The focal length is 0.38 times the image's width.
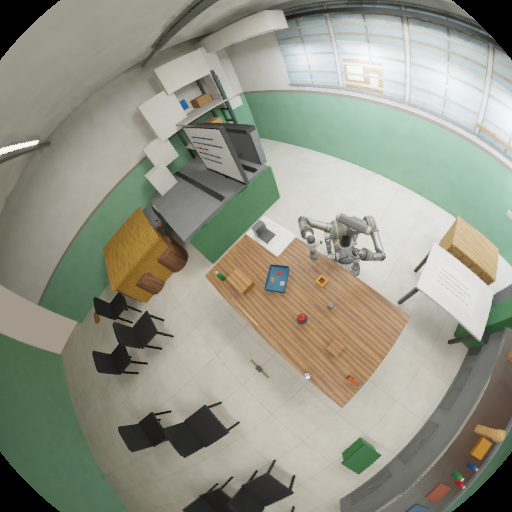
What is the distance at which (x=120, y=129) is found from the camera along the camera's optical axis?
8.794ft

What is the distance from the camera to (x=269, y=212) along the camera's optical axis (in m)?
3.627

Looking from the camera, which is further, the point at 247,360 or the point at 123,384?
the point at 123,384

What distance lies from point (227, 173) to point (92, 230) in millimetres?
3424

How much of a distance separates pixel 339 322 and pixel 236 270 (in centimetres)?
126.3

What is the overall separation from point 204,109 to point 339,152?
3030 millimetres

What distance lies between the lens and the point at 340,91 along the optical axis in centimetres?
237.1

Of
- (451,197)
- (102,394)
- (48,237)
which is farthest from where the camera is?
(102,394)

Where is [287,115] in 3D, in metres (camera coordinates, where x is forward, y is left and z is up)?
(3.786, -0.758, 3.380)

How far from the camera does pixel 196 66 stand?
2.387m

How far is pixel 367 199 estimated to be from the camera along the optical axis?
3103mm

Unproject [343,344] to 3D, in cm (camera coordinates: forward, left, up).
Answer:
(159.2, -83.4, -84.4)

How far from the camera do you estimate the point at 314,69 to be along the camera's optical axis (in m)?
2.255

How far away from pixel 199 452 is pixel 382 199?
540.2cm

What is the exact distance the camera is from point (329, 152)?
153.28 inches

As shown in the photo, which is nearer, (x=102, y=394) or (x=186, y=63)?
(x=186, y=63)

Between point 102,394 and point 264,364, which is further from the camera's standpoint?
point 102,394

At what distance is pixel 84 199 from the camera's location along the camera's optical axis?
9.472ft

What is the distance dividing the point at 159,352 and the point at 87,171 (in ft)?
12.717

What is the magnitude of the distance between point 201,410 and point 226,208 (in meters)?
2.914

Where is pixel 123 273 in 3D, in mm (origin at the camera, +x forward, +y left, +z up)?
(2823, 2299, -304)

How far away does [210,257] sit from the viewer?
329.7 cm

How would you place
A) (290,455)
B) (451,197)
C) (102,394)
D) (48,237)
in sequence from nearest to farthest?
(290,455) → (451,197) → (48,237) → (102,394)
